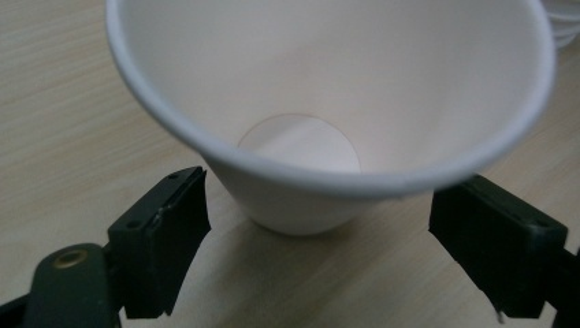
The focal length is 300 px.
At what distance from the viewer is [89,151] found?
0.462ft

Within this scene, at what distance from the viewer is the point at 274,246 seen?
0.130 meters

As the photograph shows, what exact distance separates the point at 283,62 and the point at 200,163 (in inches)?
2.43

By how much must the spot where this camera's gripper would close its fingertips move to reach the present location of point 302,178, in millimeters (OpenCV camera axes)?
(-7, -5, -65)

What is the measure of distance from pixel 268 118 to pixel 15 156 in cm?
11.9

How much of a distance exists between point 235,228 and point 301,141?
53mm

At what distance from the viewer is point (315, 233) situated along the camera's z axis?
5.12 inches

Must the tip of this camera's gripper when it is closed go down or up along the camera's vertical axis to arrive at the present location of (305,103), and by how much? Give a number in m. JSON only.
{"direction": "up", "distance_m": 0.038}

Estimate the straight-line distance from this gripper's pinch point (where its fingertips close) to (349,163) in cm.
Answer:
3.9

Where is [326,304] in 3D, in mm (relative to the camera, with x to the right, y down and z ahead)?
(15, 58, 122)

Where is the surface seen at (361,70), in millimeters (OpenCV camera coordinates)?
(30, -39, 124)

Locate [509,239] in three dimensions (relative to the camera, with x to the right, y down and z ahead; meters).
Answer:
(0.048, 0.017, 0.065)

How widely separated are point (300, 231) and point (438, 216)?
2.09 inches

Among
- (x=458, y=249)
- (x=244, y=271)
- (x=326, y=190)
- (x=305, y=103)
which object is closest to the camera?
(x=326, y=190)

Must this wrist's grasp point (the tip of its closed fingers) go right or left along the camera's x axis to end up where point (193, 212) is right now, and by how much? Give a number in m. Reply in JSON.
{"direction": "left", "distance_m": 0.037}

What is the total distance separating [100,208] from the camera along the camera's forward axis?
131 millimetres

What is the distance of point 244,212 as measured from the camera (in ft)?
0.437

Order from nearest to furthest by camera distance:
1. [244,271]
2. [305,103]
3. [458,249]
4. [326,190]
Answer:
[326,190] < [458,249] < [244,271] < [305,103]

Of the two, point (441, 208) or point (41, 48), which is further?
point (41, 48)

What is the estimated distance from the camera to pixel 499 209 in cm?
6.8

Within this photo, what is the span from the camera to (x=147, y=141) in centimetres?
14.6

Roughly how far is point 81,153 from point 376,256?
145 millimetres

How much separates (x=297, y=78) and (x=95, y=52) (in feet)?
0.389

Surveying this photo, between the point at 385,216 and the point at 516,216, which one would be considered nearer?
the point at 516,216

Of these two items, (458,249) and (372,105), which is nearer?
(458,249)

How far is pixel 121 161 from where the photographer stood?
0.140 metres

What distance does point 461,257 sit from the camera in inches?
3.14
